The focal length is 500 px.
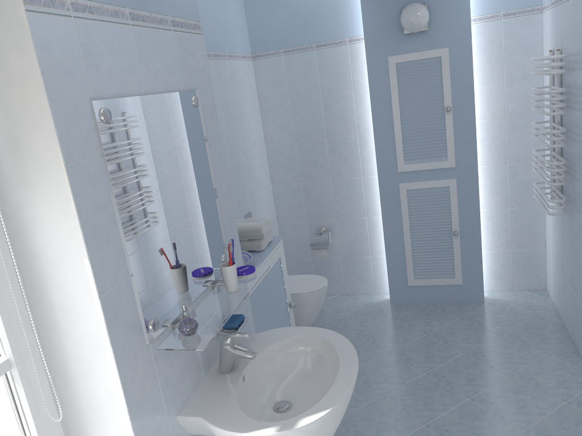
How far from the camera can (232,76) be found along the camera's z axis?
3509 millimetres

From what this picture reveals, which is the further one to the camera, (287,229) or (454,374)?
(287,229)

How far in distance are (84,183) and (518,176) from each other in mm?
3276

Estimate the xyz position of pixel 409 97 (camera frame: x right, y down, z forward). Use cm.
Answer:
(83, -84, 352)

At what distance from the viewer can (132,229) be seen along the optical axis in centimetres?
138

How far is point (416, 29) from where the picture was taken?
127 inches

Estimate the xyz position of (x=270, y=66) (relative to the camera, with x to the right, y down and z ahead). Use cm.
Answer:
(-16, -118, 391)

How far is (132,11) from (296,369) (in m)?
1.35

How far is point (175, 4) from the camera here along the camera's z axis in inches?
67.9

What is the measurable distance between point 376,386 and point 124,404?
1968 mm

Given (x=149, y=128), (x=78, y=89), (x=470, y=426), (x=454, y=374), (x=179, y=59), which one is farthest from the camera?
(x=454, y=374)

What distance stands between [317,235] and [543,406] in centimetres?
210

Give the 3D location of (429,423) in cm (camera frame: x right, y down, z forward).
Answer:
(72, 106, 260)

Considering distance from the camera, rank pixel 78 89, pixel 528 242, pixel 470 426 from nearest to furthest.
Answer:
pixel 78 89 → pixel 470 426 → pixel 528 242

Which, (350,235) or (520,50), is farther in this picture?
(350,235)

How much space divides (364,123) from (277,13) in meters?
1.05

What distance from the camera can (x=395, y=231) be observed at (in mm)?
3822

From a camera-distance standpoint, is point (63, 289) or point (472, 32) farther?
point (472, 32)

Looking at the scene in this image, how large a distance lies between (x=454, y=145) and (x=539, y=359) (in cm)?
149

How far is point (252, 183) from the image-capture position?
148 inches

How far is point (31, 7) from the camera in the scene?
3.58 feet

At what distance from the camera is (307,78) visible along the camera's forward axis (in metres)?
3.86

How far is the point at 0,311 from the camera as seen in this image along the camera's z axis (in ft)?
3.92
